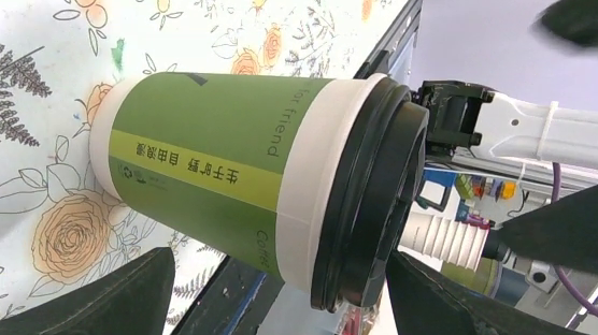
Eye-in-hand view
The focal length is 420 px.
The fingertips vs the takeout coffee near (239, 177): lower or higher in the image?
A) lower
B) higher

A)

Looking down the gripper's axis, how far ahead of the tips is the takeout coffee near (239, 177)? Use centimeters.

1.2cm

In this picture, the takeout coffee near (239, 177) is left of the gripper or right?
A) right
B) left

B)

